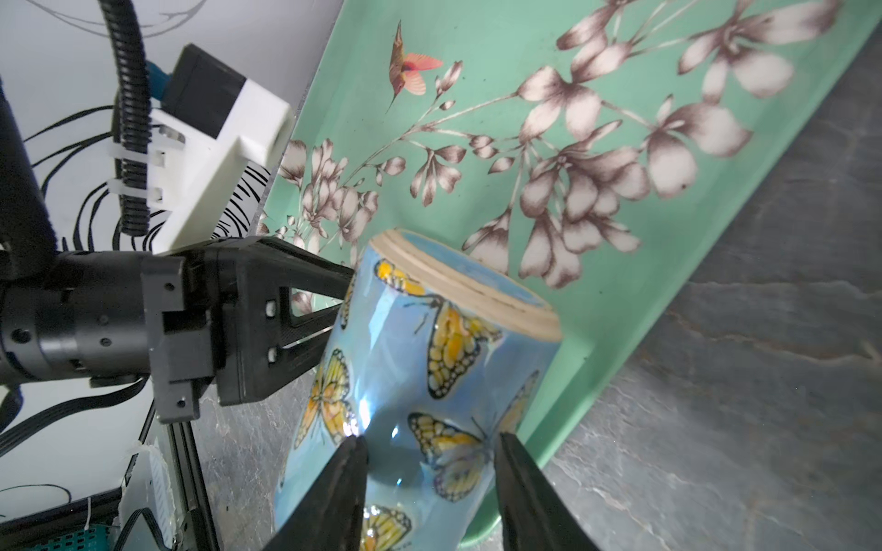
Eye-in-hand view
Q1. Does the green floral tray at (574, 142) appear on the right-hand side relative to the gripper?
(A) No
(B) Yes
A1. (B) Yes

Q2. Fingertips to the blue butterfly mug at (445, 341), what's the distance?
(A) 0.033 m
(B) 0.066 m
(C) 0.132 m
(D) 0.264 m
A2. (A) 0.033 m

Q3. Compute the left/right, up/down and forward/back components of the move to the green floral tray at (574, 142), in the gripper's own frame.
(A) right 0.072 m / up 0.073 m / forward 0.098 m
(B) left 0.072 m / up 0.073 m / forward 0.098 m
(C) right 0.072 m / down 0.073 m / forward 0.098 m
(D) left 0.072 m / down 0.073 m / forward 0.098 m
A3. (A) right 0.072 m / up 0.073 m / forward 0.098 m

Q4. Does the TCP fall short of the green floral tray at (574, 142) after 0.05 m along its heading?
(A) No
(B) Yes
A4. (B) Yes

